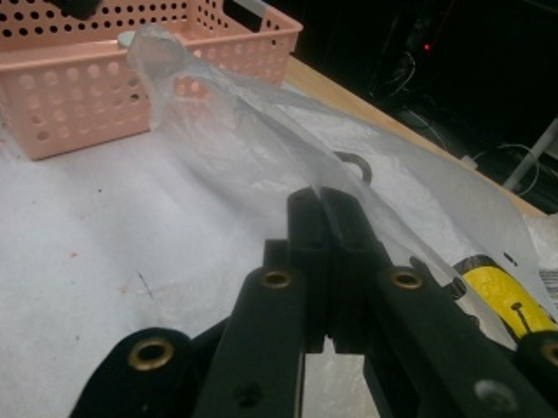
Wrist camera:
**Question:** Nearer to camera: point <339, 223>, or point <360, 35>?
A) point <360, 35>
B) point <339, 223>
**Answer:** B)

**Question:** Distance to point <522, 56> exceeds distance to point <112, 103> by how much?
A) 86in
B) 61in
C) 43in
**Answer:** C)

**Question:** Identify whichever of point <515, 126> and point <89, 79> lies farther from the camera.
A) point <515, 126>
B) point <89, 79>
**Answer:** A)

**Question:** distance from camera to point <23, 220>?
A) 10in
B) 5in
**Answer:** A)

